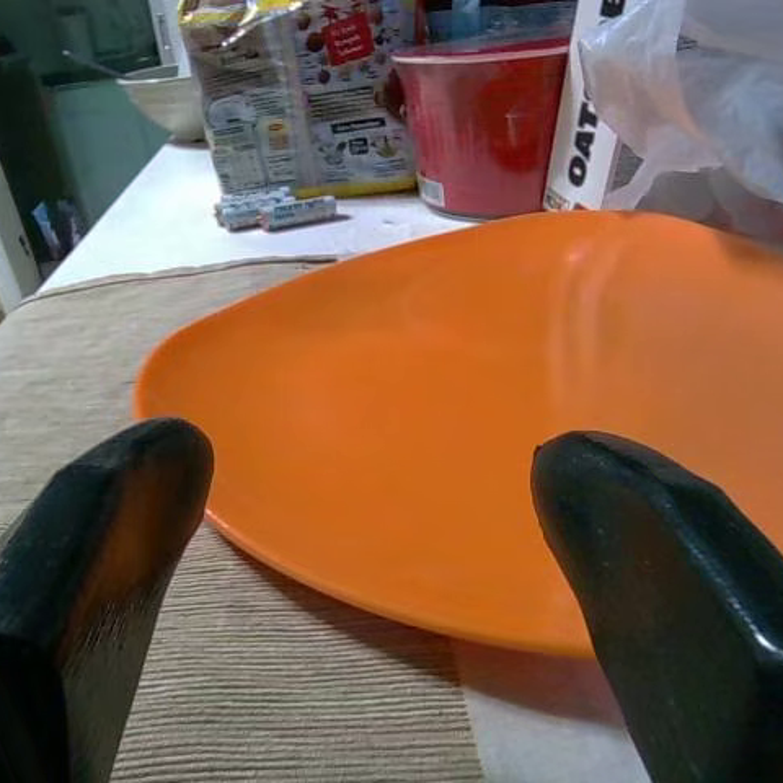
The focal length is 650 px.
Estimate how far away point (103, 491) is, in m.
0.07
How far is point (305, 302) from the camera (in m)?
0.27
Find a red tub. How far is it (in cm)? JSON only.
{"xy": [480, 101], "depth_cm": 32.4}
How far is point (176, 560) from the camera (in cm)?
10.1
